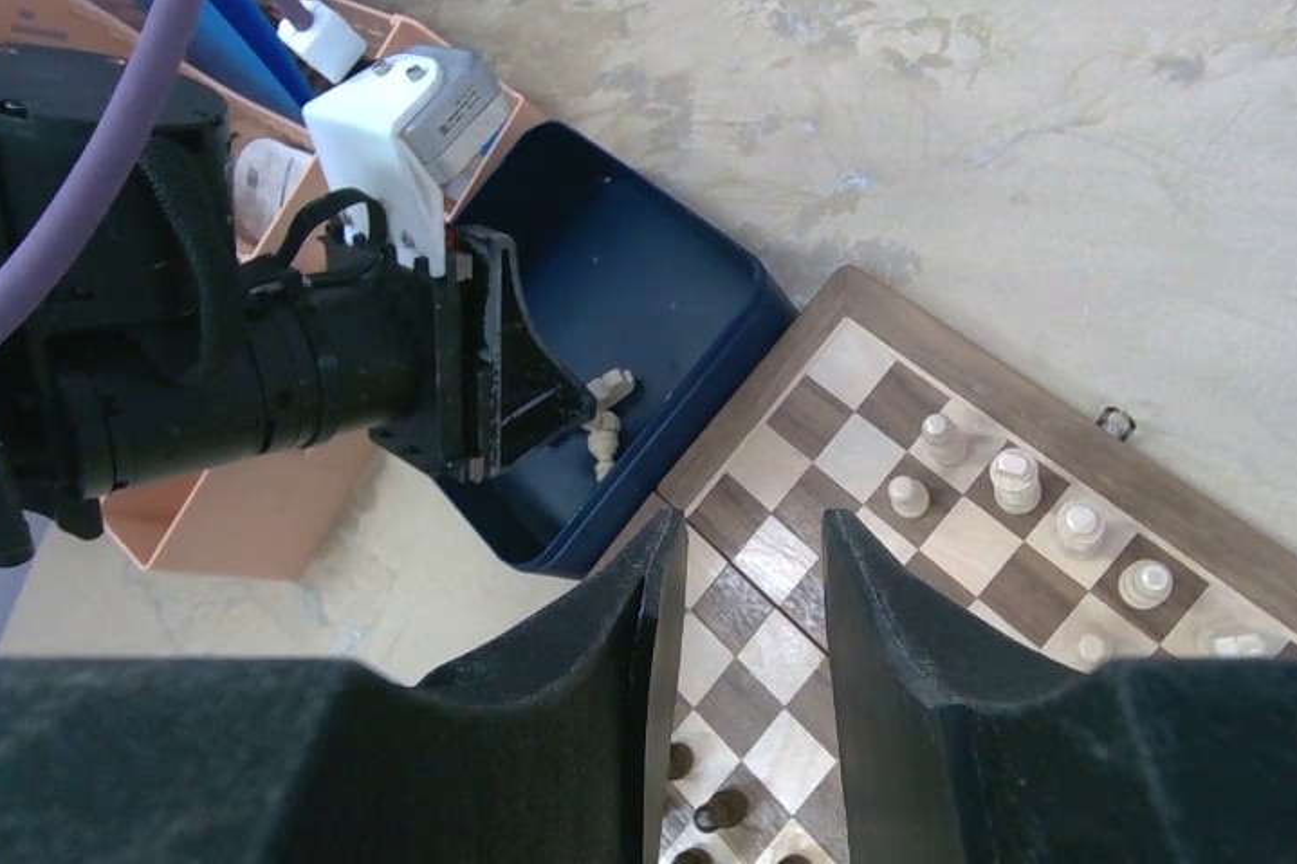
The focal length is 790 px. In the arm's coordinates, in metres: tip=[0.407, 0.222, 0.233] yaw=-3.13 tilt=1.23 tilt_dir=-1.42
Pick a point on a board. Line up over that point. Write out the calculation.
Board: at (801, 448)
Where the gripper would land: (940, 621)
Gap right in the image ≈ -0.052 m
Gap up in the image ≈ 0.077 m
Image right, in the arm's axes = (cos(yaw), sin(yaw)) = (cos(-3.13), sin(-3.13)) = (-1.000, -0.012)
Image up, in the arm's axes = (-sin(yaw), cos(yaw)) = (0.012, -1.000)
Move = gap right · image right + gap up · image up = -0.052 · (-1.000, -0.012) + 0.077 · (0.012, -1.000) = (0.053, -0.076) m
Target = tip + move = (0.407, 0.222) + (0.053, -0.076) = (0.460, 0.146) m
Distance to move = √(0.053² + (-0.076)²) = 0.093 m
Lined up to begin with (within 0.02 m)? 0.093 ≥ 0.02, so no
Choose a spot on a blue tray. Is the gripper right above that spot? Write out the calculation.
Blue tray: at (653, 296)
Where the gripper would land: (940, 621)
Gap right in the image ≈ -0.143 m
Gap up in the image ≈ 0.181 m
Image right, in the arm's axes = (cos(yaw), sin(yaw)) = (cos(-3.13), sin(-3.13)) = (-1.000, -0.012)
Image up, in the arm's axes = (-sin(yaw), cos(yaw)) = (0.012, -1.000)
Move = gap right · image right + gap up · image up = -0.143 · (-1.000, -0.012) + 0.181 · (0.012, -1.000) = (0.145, -0.179) m
Target = tip + move = (0.407, 0.222) + (0.145, -0.179) = (0.552, 0.043) m
Distance to move = √(0.145² + (-0.179)²) = 0.230 m
Lined up (within 0.02 m)? 0.230 ≥ 0.02, so no
